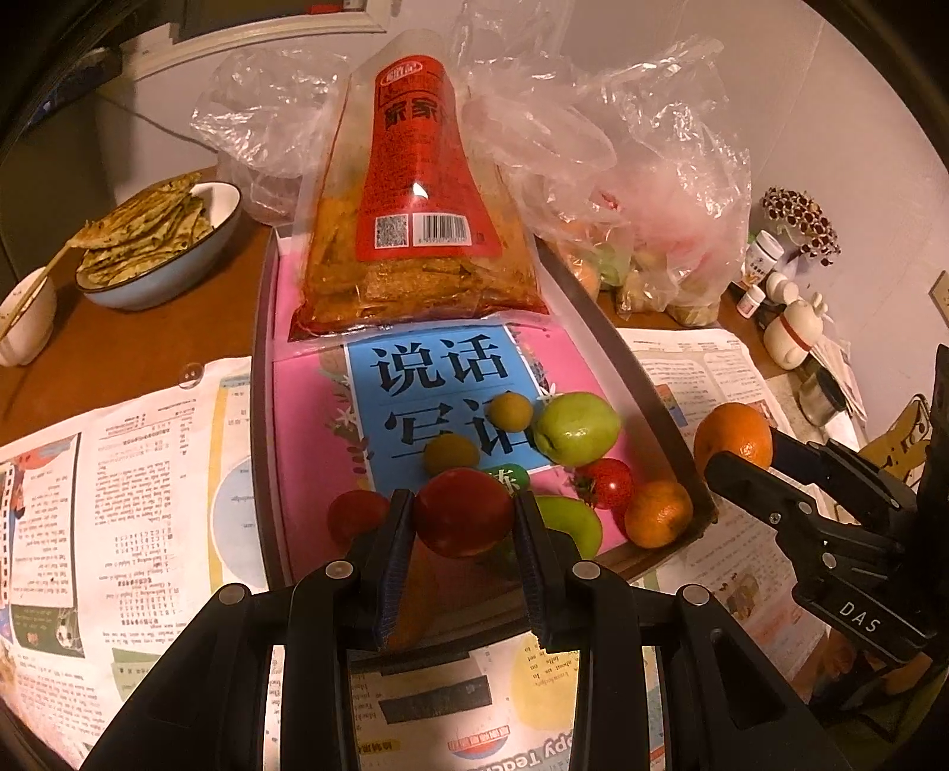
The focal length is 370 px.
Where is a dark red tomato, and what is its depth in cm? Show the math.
Position in the image: (464, 519)
Edge pixels: (415, 513), (512, 513)
Size in the image = 512 − 415 = 97 px
Physical size ≈ 3.0 cm
Depth = focal length × physical size ÷ size in the image = 370 × 3.0 ÷ 97 = 11.4 cm
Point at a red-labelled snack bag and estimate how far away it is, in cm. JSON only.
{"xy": [416, 196], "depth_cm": 19.3}
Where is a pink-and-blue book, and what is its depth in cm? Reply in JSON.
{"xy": [439, 404], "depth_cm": 21.1}
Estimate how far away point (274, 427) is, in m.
0.18
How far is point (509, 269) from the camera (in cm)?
23.8
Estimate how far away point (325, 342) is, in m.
0.22
